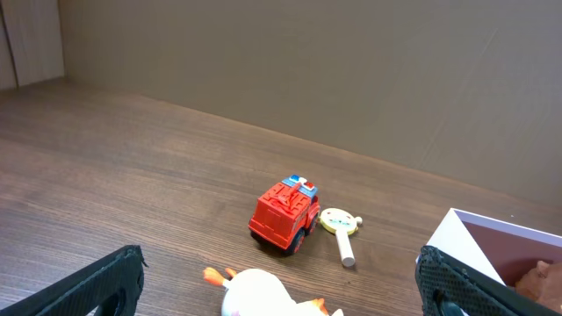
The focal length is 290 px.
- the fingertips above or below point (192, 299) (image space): above
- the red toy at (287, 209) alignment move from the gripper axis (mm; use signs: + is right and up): 6, -106
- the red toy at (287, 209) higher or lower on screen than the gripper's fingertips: higher
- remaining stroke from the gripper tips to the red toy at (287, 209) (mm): 174
